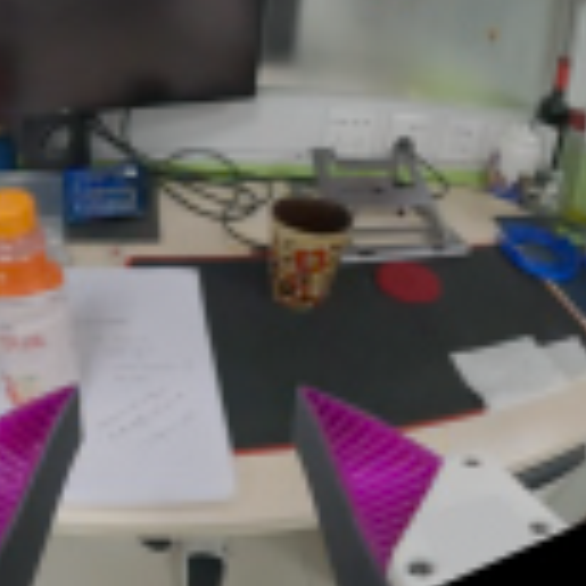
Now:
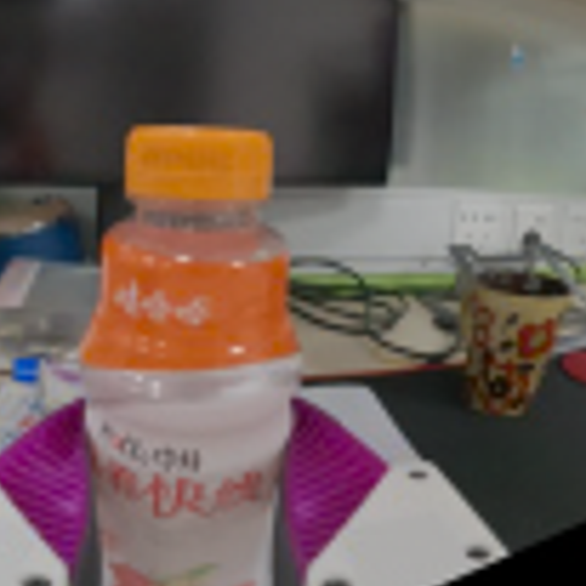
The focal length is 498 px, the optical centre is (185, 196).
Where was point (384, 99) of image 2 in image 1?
[253, 32]
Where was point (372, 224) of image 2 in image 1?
[250, 125]
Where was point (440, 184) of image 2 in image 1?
[318, 92]
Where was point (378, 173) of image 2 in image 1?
[248, 92]
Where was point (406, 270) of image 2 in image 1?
[281, 160]
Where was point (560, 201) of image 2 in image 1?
[442, 115]
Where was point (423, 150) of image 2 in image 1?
[303, 64]
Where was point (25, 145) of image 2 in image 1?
out of view
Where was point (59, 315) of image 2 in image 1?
out of view
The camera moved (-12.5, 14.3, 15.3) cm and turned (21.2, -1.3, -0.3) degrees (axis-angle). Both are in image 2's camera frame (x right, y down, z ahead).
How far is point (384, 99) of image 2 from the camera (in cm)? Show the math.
In image 1: (253, 32)
Lens distortion: too large to triangulate
Depth by eye ≈ 55.5 cm
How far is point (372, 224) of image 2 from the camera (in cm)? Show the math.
In image 1: (250, 125)
Lens distortion: too large to triangulate
Depth by eye ≈ 62.8 cm
